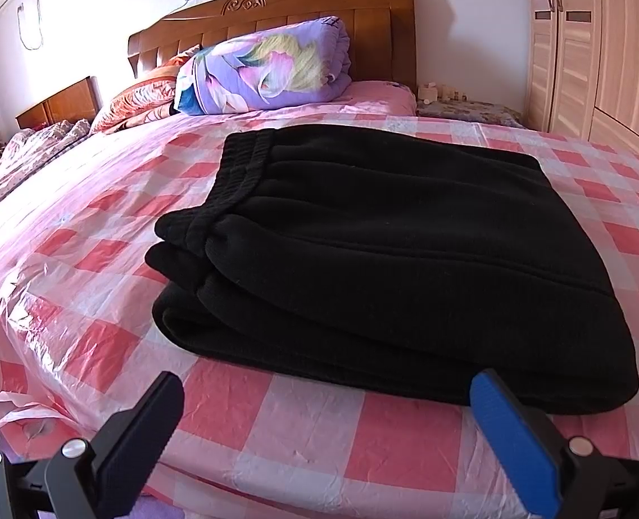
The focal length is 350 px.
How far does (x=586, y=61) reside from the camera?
0.78 meters

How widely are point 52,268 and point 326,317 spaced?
359 millimetres

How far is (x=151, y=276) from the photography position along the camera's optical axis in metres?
0.29

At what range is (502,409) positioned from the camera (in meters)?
0.08

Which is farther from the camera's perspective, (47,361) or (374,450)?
(47,361)

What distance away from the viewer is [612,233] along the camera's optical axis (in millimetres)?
270

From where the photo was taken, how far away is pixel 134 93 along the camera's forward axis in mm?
1406

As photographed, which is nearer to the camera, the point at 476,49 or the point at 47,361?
the point at 47,361

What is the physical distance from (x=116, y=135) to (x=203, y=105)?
1.606 feet

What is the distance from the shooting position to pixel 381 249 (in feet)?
0.61

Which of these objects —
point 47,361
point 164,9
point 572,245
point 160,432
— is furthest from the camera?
point 164,9

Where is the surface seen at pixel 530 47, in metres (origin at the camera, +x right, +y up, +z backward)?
(1.070, 1.113, -1.290)

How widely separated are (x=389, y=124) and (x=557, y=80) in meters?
1.15

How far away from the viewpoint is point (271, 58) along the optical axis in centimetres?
112.8

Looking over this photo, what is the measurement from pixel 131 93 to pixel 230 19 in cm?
68.1

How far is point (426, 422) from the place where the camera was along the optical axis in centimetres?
16.7

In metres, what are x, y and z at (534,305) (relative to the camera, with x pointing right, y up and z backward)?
(0.109, -0.022, -0.151)

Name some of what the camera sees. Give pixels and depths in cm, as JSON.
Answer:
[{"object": "nightstand", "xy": [465, 108], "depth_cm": 146.6}, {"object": "plastic sheet", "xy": [274, 431], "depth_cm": 17.6}]
